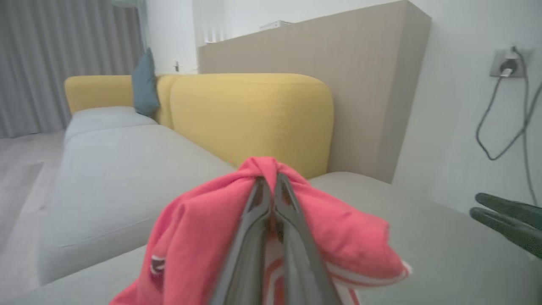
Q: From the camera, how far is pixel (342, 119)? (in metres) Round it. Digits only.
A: 0.80
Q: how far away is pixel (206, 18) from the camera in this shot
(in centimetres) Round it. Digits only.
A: 161
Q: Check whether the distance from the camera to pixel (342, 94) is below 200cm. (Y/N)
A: Y
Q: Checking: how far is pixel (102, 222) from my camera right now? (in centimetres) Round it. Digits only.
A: 47
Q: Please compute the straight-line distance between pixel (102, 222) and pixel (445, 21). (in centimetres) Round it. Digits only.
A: 117
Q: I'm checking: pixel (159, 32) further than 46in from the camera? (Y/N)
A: Y
